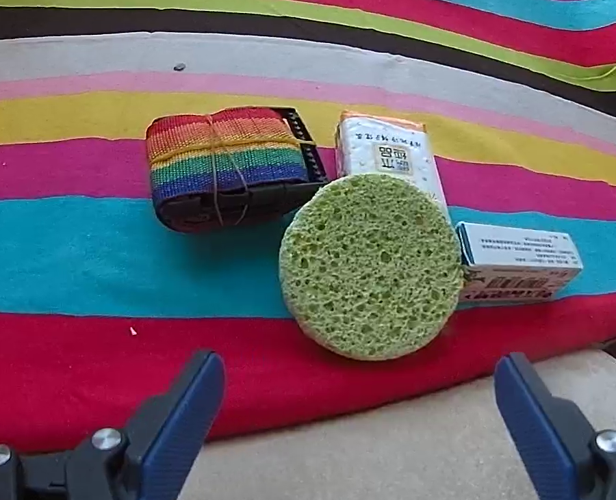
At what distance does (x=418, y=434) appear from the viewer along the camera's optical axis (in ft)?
0.522

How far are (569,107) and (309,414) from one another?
1.312 ft

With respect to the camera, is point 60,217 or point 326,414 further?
point 60,217

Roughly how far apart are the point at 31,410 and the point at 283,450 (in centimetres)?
10.3

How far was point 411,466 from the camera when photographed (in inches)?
5.82

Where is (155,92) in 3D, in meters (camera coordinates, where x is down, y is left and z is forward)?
(-0.099, 0.100, 0.244)

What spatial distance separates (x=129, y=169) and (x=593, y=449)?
0.225 meters

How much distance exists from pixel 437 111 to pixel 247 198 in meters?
0.184

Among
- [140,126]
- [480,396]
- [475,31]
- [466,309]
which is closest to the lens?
[480,396]

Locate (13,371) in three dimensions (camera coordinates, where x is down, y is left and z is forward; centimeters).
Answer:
(5.0, 12.5, 14.0)

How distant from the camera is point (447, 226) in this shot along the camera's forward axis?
17.7 centimetres

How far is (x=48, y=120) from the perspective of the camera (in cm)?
21.6

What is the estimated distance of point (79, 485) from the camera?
0.204ft

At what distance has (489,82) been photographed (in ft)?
1.119

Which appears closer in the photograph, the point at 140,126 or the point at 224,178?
the point at 224,178

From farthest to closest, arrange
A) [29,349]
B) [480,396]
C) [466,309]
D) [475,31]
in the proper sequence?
[475,31] > [466,309] > [480,396] > [29,349]

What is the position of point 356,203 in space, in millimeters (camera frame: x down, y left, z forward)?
(-19, -20, 174)

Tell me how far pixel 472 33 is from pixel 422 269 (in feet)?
1.195

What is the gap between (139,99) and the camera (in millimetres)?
239

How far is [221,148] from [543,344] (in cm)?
18.9

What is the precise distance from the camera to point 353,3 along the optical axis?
1.223 feet

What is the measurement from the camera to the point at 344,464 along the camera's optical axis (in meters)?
0.148

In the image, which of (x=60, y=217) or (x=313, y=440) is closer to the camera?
(x=313, y=440)
